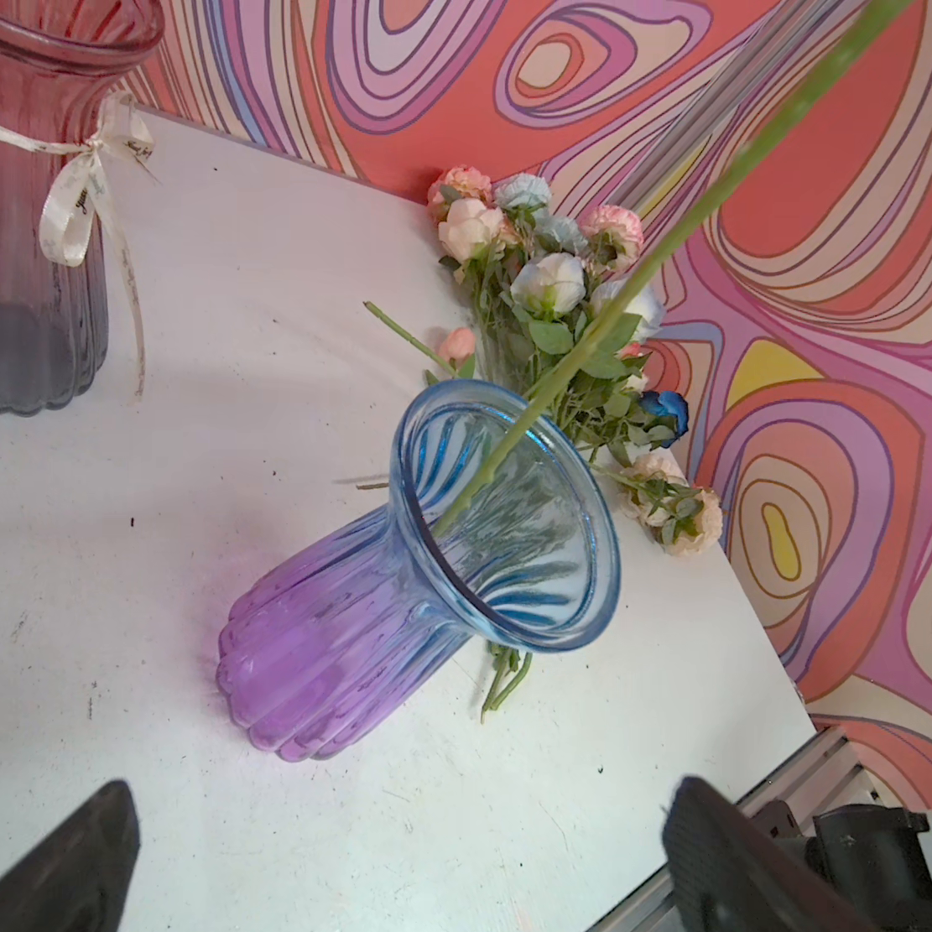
Am I to the right of the vase at pixel x=339, y=634, meaning I should slide left? -> Yes
Estimate the distance from the camera to the vase at pixel x=339, y=634. [inches] -> That's 9.6 in.
